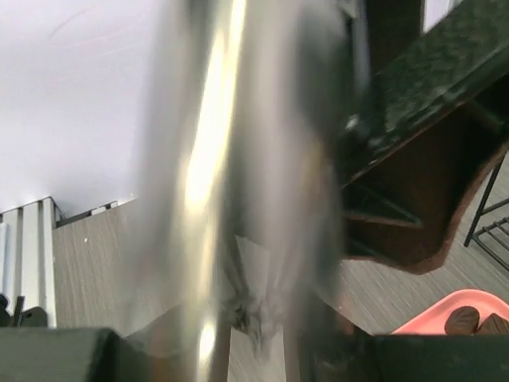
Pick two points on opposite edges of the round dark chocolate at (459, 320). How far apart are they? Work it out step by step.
Real size ≈ 2.8 cm
Edges: (447, 320), (478, 320)
Apparent size = 478 - 447 = 31 px
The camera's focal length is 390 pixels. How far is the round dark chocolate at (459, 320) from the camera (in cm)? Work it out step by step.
Depth = focal length * real size / apparent size = 390 * 2.8 / 31 = 35.2 cm
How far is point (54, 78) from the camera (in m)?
0.485
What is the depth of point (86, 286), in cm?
46.2
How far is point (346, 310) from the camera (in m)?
0.397
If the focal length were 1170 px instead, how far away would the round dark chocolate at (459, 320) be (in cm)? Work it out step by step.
Depth = focal length * real size / apparent size = 1170 * 2.8 / 31 = 105.7 cm
